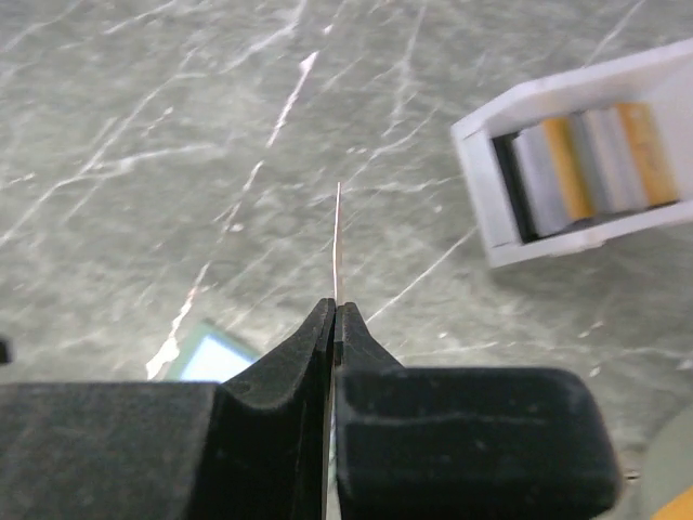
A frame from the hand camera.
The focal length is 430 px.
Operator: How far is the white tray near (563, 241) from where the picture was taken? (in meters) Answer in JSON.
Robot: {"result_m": 0.292}
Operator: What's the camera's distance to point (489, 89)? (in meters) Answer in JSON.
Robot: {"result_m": 0.378}
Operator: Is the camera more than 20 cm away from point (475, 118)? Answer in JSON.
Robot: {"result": true}
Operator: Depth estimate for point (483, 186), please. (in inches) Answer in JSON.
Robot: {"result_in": 13.2}
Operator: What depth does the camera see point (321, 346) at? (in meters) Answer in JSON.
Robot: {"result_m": 0.100}
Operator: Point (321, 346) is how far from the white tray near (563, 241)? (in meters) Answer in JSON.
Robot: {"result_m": 0.246}
